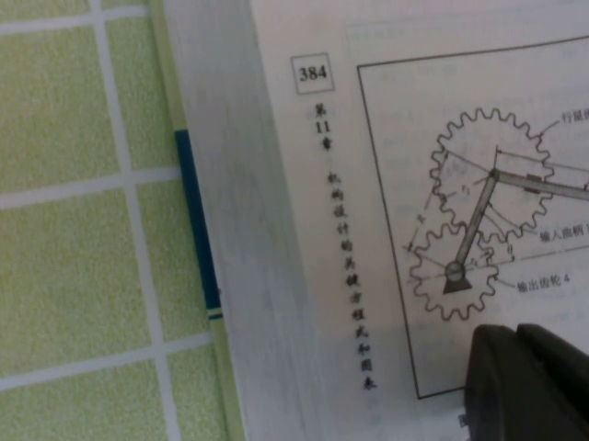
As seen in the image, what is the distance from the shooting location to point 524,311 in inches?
4.63

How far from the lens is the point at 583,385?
85mm

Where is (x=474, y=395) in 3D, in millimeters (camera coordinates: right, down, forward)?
(36, 33, 109)

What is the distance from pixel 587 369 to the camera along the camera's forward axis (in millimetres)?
90

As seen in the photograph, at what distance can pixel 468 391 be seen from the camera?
115 mm

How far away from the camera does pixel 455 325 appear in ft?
0.40

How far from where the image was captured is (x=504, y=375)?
8.9 cm

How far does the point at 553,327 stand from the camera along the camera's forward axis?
11.8 centimetres

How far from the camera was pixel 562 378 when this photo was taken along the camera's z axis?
0.291ft

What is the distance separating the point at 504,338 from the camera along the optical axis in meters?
0.10

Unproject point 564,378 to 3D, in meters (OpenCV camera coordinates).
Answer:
(0.043, 0.024, 0.089)
